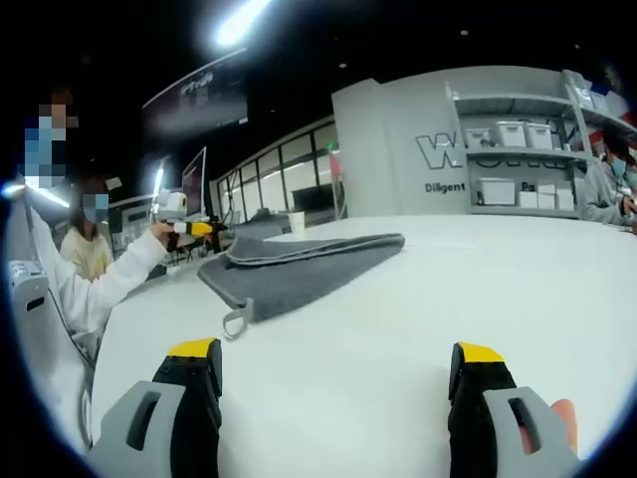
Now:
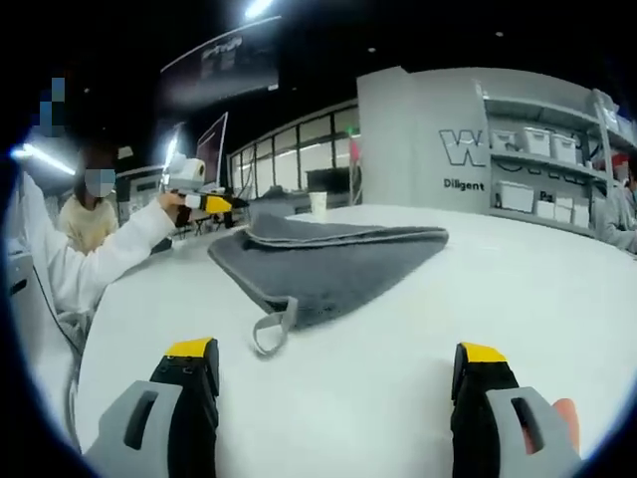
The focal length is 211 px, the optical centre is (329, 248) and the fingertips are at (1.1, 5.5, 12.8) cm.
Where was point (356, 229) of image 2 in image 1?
[320, 243]
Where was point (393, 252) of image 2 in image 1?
[349, 260]
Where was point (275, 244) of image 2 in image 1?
[249, 263]
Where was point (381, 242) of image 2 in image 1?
[339, 253]
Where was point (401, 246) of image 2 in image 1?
[356, 254]
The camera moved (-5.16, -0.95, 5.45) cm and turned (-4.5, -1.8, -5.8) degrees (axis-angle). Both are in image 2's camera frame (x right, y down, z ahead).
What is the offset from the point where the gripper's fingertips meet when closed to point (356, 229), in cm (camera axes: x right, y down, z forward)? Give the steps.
Match in image 1: (320, 243)
Lens distortion: small
Without the rotation = (320, 243) rotated by (4.5, 1.8, 5.8) degrees = (328, 226)
Disparity in x = 328 − 356 = -28 px
Pixels from centre = 328 − 329 = -1 px
Depth = (focal length × move right − pixels from centre × move ahead) / disparity = (211 × (-5.16) − (-1) × 5.45) / (-28) = (-1088.76 − (-5.45)) / (-28) = -1083.31 / (-28) = 38.7 cm
Right of the camera = (x − centre x) × depth / focal length = (356 − 329) × 38.7 / 211 = 5.0 cm
Down from the camera = (y − centre y) × depth / focal length = (229 − 248) × 38.7 / 211 = -3.5 cm
From the fingertips = (right, down, depth) − fingertips = (5.0, -3.5, 38.7) − (1.1, 5.5, 12.8) = (3.9, -9.0, 25.9) cm
Between the fingers? no
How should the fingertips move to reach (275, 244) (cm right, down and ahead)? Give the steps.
Match in image 1: (249, 263)
Lens distortion: too large to triangulate
Depth by eye ≈ 32.2 cm
Right of the camera ≈ -8.5 cm
Down from the camera ≈ -0.7 cm
From the fingertips = (right, down, depth) − fingertips = (-8.5, -0.7, 32.2) − (1.1, 5.5, 12.8) = (-9.6, -6.2, 19.4) cm
Between the fingers? no
